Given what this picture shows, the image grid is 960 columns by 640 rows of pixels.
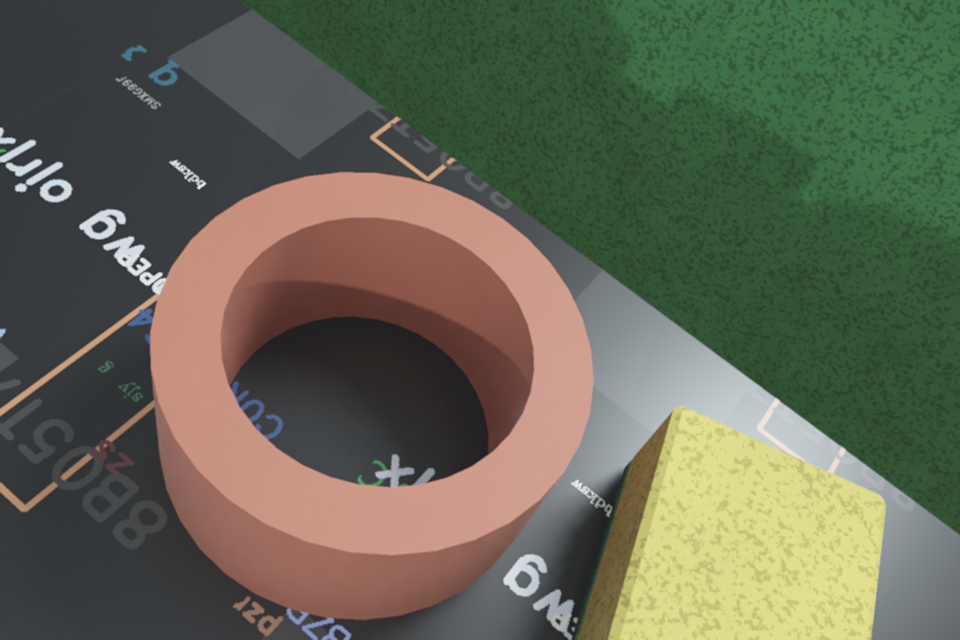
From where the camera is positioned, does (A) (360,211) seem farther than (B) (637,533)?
Yes

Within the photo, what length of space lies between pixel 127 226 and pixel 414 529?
0.144 metres

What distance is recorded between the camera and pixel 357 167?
32.3 centimetres

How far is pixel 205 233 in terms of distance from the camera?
0.236 meters

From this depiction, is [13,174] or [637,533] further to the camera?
[13,174]

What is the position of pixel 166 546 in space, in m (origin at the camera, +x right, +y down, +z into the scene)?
(-0.079, 0.057, 0.240)

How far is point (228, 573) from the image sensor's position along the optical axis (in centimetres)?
23.8

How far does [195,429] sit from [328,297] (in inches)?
3.10

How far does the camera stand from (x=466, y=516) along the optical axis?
211mm

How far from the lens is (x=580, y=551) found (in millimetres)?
265

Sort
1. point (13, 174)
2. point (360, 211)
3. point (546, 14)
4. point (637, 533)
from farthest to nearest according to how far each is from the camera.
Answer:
point (546, 14)
point (13, 174)
point (360, 211)
point (637, 533)

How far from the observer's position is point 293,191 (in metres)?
0.250

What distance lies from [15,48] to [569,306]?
0.208m

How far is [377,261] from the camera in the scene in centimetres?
26.7

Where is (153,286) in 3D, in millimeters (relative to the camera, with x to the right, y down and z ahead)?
(-96, -10, 280)

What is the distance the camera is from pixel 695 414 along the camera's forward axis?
251 millimetres

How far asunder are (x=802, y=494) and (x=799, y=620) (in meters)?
0.033

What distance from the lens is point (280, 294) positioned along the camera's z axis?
263mm

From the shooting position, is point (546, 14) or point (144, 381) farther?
point (546, 14)

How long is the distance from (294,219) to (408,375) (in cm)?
6.3

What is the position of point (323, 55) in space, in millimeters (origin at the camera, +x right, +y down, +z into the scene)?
(-114, -193, 698)

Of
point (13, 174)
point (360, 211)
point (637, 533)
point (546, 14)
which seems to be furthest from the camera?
point (546, 14)

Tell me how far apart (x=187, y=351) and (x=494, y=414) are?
0.092 m
